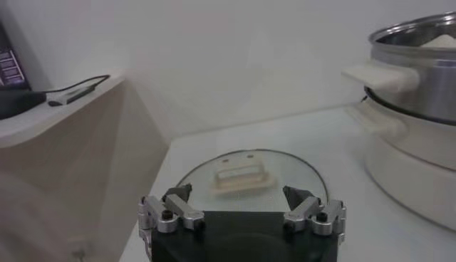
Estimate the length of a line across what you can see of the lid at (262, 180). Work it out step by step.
True size ~ 26.6 cm
Edges: (182, 179), (323, 181)
Apparent size = sqrt((323 - 182)**2 + (181 - 179)**2) = 141 px
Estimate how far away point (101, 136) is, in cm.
66.6
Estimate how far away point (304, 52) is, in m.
0.57
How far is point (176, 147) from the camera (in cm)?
61.5
